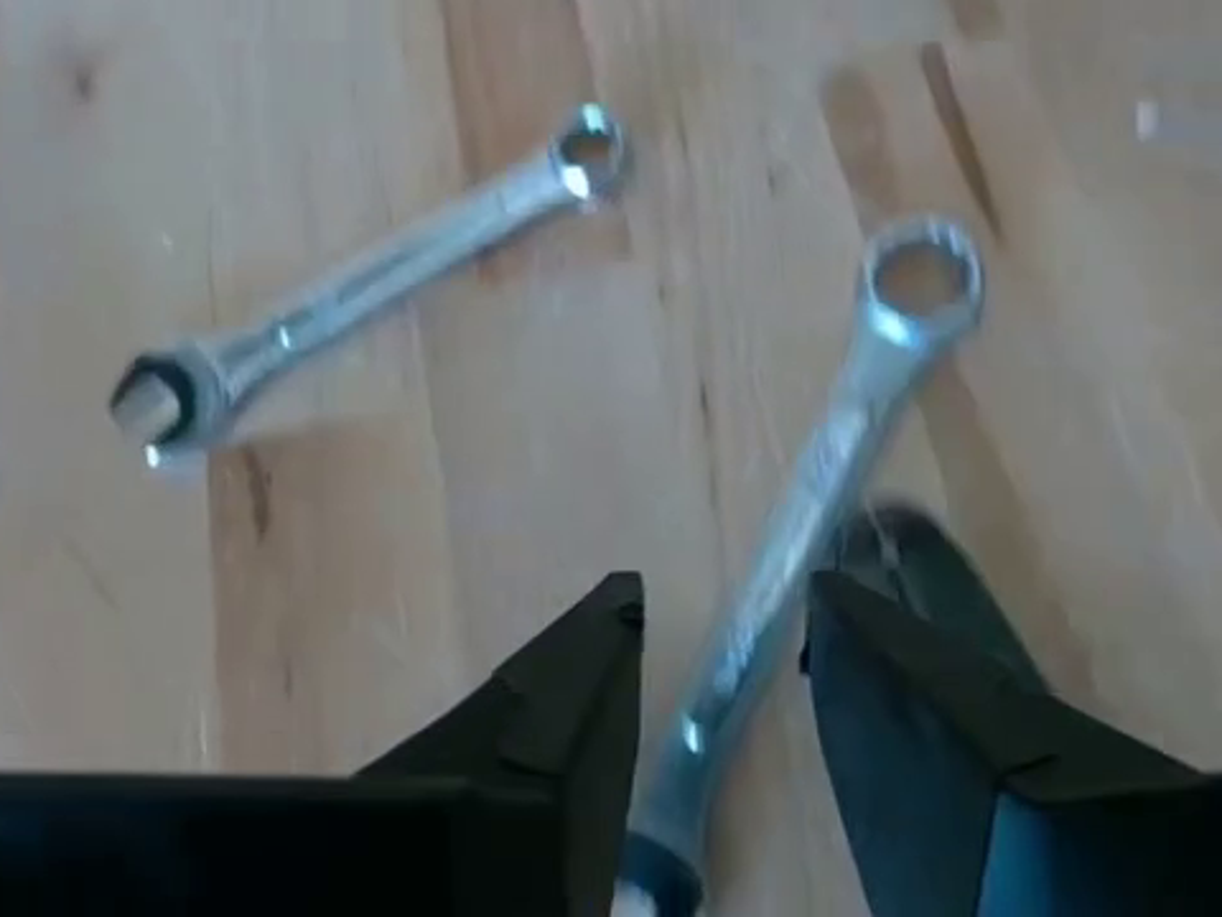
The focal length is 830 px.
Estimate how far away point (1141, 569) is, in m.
0.140
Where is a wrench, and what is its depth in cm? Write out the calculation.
Pixel: (187, 385)
Edges: (124, 431), (627, 147)
Span in the image = sqrt((627 - 124)^2 + (431 - 147)^2) = 578 px
Actual span: about 11.3 cm
Depth = focal length * actual span / span in the image = 830 * 11.3 / 578 = 16.2 cm
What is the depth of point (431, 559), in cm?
14.7
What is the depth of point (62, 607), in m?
0.148
